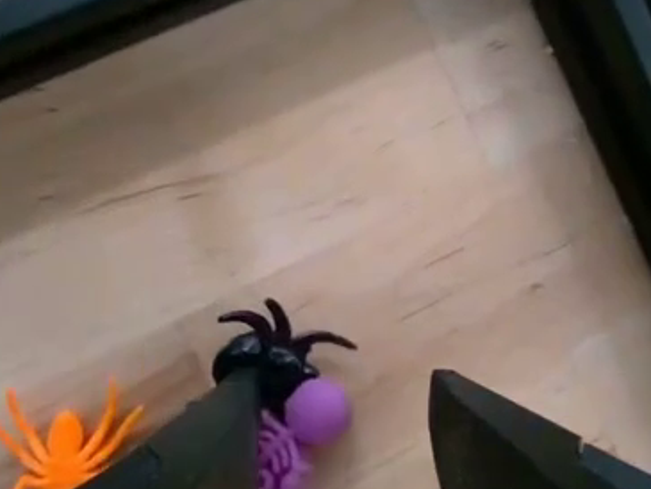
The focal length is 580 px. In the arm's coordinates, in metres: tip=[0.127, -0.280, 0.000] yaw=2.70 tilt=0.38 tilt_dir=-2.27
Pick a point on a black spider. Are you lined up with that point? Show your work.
Black spider: at (271, 348)
Going straight down, the gripper lands at: (347, 386)
Error right in the image ≈ -0.015 m
Error up in the image ≈ 0.008 m
Image right, in the arm's axes = (cos(yaw), sin(yaw)) = (cos(2.70), sin(2.70)) = (-0.904, 0.427)
Image up, in the arm's axes = (-sin(yaw), cos(yaw)) = (-0.427, -0.904)
Move = error right · image right + error up · image up = -0.015 · (-0.904, 0.427) + 0.008 · (-0.427, -0.904) = (0.010, -0.014) m
Goal = tip + move = (0.127, -0.280) + (0.010, -0.014) = (0.137, -0.294) m
Distance to move = √(0.010² + (-0.014)²) = 0.017 m
Lined up (within 0.02 m)? 0.017 < 0.02, so yes
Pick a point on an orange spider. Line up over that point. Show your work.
Orange spider: at (61, 441)
Going straight down, the gripper lands at: (347, 386)
Error right in the image ≈ -0.054 m
Error up in the image ≈ -0.009 m
Image right, in the arm's axes = (cos(yaw), sin(yaw)) = (cos(2.70), sin(2.70)) = (-0.904, 0.427)
Image up, in the arm's axes = (-sin(yaw), cos(yaw)) = (-0.427, -0.904)
Move = error right · image right + error up · image up = -0.054 · (-0.904, 0.427) + (-0.009) · (-0.427, -0.904) = (0.053, -0.015) m
Goal = tip + move = (0.127, -0.280) + (0.053, -0.015) = (0.180, -0.295) m
Distance to move = √(0.053² + (-0.015)²) = 0.055 m
Lined up before moving (within 0.02 m)? 0.055 ≥ 0.02, so no
